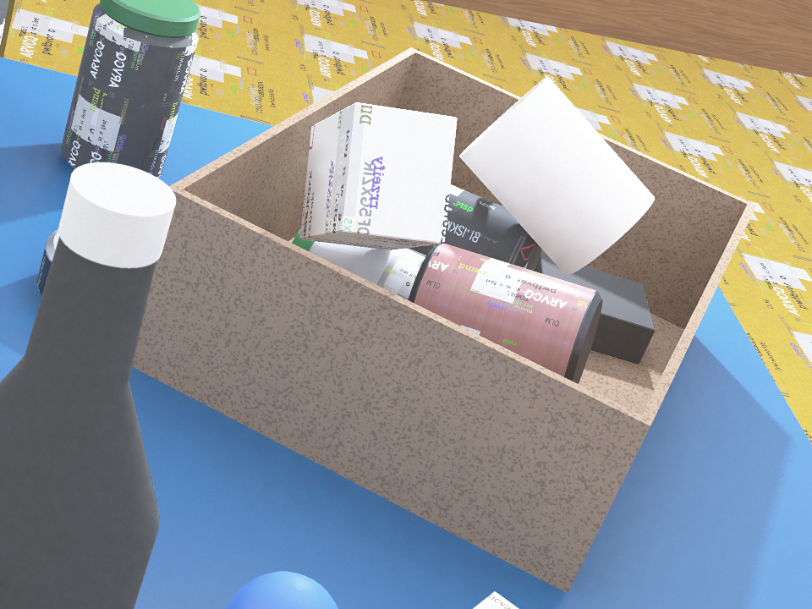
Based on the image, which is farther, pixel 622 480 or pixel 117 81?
pixel 117 81

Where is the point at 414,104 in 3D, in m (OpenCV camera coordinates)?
(0.007, -0.162, 1.185)

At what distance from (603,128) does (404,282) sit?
2970 millimetres

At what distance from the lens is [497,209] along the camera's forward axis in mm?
1037

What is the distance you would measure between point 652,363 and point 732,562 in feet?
0.733

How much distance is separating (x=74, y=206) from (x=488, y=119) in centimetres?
78.7

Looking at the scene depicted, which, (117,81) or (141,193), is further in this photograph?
(117,81)

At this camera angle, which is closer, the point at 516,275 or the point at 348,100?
the point at 516,275

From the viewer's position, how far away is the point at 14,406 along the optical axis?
433mm

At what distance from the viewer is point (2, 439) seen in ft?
1.421

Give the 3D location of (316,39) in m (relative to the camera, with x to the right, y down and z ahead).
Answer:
(-0.227, -0.675, 3.724)

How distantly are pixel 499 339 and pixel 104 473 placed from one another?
46.5cm

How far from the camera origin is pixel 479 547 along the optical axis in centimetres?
84.0

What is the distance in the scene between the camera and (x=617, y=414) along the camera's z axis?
779 mm

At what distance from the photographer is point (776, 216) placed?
3707 mm

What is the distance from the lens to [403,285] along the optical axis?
0.968 metres

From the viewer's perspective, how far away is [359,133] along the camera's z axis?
85.4 cm
